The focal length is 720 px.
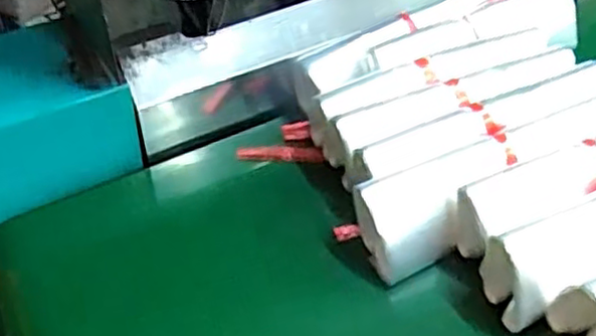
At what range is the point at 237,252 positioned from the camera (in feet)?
1.90

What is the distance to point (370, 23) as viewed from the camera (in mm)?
621

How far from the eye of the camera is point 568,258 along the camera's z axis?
450 millimetres

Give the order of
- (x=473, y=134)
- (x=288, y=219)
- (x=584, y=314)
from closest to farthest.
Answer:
(x=584, y=314) < (x=473, y=134) < (x=288, y=219)

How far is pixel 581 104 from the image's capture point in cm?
53.0

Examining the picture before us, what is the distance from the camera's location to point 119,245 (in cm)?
58.7

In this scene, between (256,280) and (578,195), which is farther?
(256,280)

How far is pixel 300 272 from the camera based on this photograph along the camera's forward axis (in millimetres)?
550

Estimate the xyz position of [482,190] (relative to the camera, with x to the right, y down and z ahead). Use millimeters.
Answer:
(119, 14, 474)

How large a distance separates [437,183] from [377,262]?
0.07m

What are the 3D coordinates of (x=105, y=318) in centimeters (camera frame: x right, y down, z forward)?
(-15.4, 11.9, 57.1)

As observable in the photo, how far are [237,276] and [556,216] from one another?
241 millimetres

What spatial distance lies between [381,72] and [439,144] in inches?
3.72

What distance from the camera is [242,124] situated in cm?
62.5

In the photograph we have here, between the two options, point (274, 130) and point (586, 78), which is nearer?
point (586, 78)

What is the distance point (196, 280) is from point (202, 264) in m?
0.01

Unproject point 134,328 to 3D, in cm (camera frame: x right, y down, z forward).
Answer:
(-13.0, 12.6, 56.8)

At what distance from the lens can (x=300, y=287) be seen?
0.54 metres

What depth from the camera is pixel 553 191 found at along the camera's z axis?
47.1 cm

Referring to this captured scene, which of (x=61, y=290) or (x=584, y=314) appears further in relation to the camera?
(x=61, y=290)

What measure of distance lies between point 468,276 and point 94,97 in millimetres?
297

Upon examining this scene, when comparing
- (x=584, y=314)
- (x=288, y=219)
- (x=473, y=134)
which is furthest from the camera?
(x=288, y=219)

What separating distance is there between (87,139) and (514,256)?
1.042 feet
